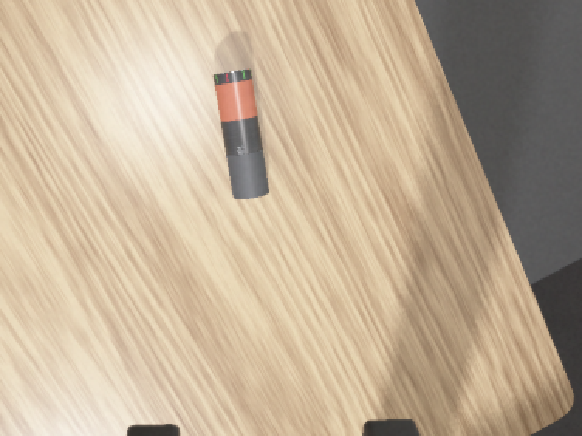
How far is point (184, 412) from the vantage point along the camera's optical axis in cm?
38.4

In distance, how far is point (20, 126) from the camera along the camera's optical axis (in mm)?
324

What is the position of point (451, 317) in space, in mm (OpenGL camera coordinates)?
(101, -64, -417)

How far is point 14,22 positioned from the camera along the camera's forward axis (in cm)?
31.3

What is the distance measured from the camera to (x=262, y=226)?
37.1cm

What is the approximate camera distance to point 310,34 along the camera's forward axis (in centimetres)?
35.5

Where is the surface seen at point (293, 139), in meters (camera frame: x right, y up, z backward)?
(0.001, 0.046, -0.365)

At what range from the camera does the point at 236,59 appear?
0.347 meters

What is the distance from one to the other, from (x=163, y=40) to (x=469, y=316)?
258 mm

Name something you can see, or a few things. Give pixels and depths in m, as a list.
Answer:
- battery (242, 133): 0.335 m

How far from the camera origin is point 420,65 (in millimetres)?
375

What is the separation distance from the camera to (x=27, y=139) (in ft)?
1.071
